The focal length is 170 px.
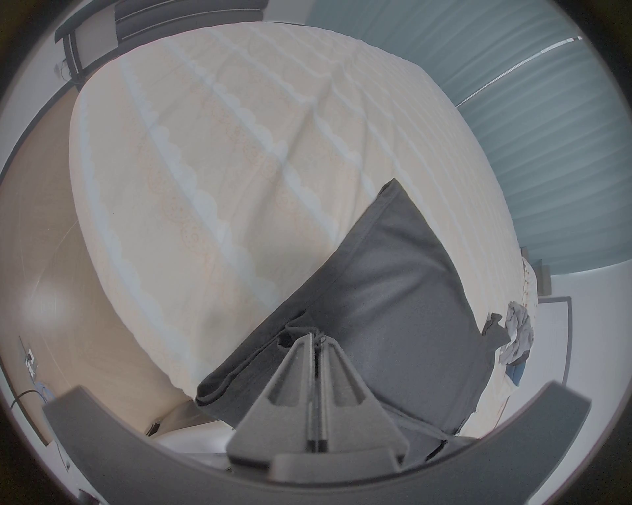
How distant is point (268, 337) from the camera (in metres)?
0.115

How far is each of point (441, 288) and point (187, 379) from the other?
11.34 inches

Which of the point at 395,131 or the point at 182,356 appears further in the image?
the point at 395,131

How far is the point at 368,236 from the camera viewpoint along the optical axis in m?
0.157

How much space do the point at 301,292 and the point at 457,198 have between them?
1.176 feet

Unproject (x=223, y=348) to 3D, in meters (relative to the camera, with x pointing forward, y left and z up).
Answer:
(0.102, 0.065, -0.068)

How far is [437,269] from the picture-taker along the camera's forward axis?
194 millimetres

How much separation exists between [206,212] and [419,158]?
0.309 metres

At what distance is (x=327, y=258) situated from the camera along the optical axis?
14.3 cm

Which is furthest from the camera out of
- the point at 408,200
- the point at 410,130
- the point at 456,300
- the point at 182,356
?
the point at 410,130

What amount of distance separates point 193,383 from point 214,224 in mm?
123

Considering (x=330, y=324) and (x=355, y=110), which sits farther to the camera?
(x=355, y=110)

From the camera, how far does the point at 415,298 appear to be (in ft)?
0.566

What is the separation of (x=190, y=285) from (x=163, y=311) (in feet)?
0.094

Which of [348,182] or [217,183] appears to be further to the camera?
[348,182]

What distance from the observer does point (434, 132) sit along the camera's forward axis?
0.981ft

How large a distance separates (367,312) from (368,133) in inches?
8.45

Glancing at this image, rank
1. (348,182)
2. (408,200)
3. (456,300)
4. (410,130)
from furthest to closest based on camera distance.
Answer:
(410,130), (456,300), (408,200), (348,182)

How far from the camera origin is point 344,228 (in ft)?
0.504

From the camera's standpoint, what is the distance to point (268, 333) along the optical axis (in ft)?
0.378

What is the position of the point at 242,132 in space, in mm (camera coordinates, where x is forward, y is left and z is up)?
(127, 65, 108)

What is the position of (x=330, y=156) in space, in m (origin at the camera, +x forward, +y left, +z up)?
(0.160, -0.016, 0.098)

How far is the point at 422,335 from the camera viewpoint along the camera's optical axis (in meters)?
0.171
